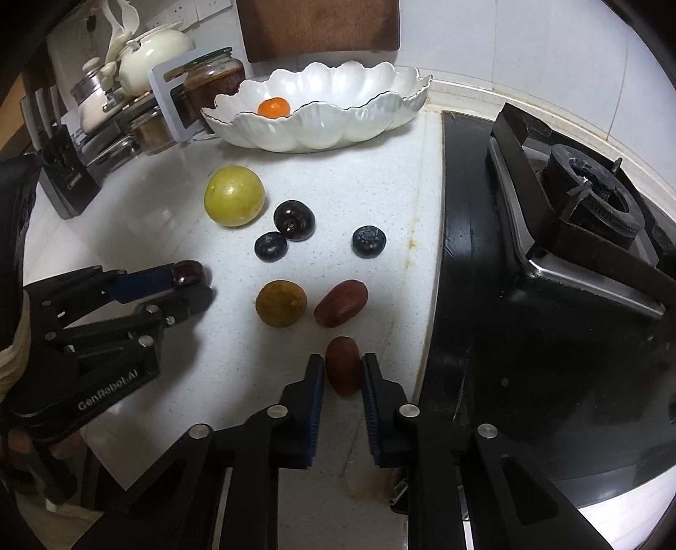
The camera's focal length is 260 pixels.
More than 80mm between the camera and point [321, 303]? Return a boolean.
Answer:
true
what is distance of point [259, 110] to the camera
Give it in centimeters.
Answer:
28.1cm
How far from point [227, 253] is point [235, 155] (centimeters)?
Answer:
17.7cm
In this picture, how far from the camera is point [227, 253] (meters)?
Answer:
0.182m
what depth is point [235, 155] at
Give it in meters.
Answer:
0.277m
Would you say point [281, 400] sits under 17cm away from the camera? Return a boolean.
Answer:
true
